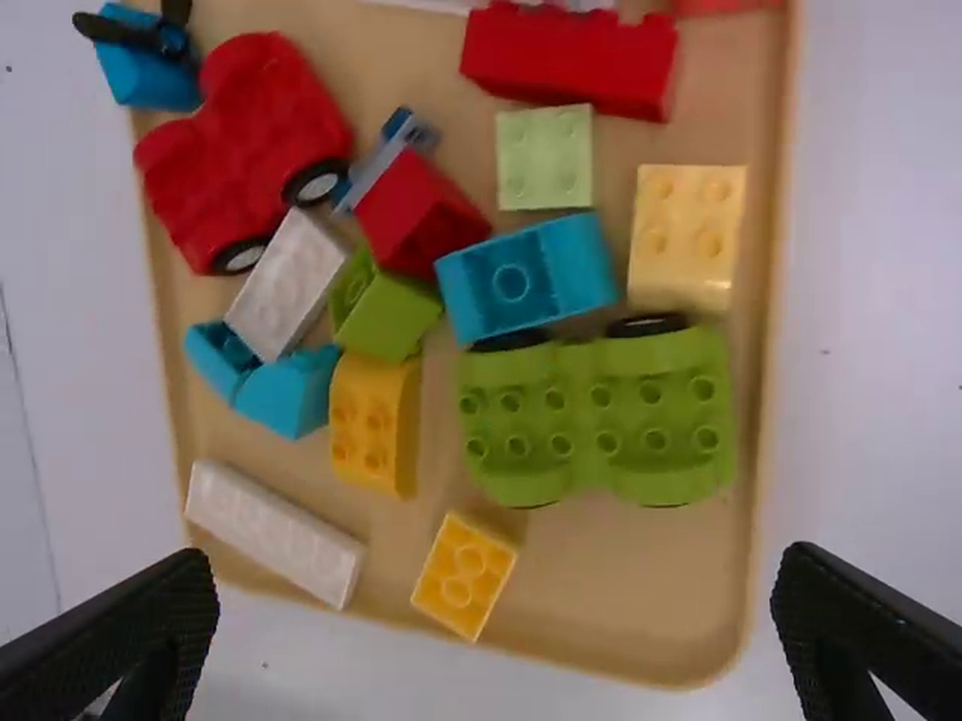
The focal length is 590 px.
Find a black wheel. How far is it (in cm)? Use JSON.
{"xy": [316, 181], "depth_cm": 22.8}
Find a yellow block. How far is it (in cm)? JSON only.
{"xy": [376, 394], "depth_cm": 23.3}
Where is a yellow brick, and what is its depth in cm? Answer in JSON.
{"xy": [689, 206], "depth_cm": 18.1}
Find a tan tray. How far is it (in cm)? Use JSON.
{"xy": [623, 592], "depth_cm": 23.5}
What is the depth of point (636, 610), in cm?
23.5
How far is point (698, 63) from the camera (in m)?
0.19
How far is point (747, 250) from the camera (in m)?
0.19
